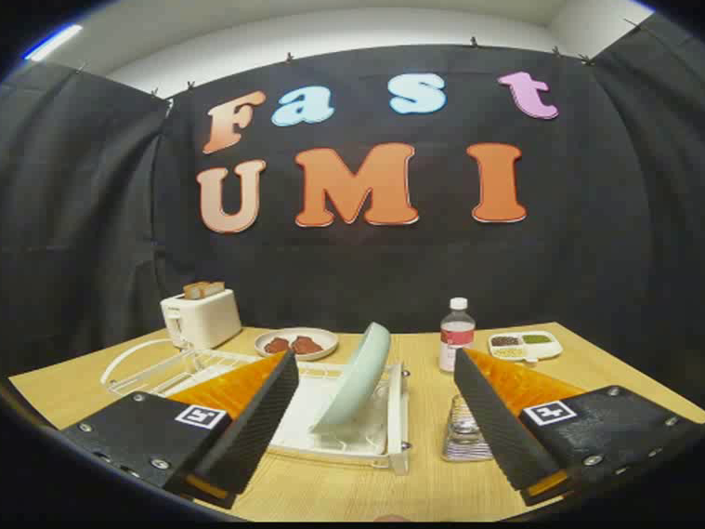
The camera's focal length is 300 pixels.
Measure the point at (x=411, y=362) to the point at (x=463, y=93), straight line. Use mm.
823
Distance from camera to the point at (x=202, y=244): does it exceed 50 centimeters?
yes
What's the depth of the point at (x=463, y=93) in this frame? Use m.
0.692
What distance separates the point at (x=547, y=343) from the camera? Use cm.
56.9
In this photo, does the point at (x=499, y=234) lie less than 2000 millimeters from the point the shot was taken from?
yes
